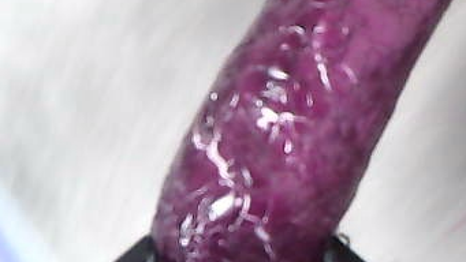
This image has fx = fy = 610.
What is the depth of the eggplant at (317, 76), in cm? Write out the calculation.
Actual span: about 3.1 cm
Opposite edges: (244, 41), (391, 113)
Span in the image = sqrt((391 - 244)^2 + (113 - 41)^2) = 164 px
Distance = focal length * actual span / span in the image = 610 * 3.1 / 164 = 11.5 cm
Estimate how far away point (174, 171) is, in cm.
11.7
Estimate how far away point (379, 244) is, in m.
0.226
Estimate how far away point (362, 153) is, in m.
0.112
